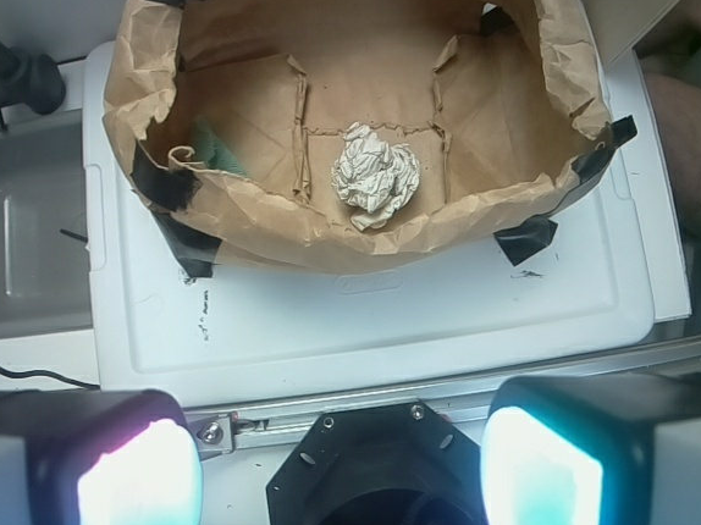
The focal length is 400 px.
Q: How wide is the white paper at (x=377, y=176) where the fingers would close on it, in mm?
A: approximately 59 mm
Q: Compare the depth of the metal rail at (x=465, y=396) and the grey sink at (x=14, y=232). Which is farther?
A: the grey sink
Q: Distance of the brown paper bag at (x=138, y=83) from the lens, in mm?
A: approximately 199 mm
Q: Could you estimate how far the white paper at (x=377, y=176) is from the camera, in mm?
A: approximately 267 mm
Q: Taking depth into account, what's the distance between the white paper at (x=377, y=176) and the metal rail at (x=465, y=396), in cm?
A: approximately 16.8 cm
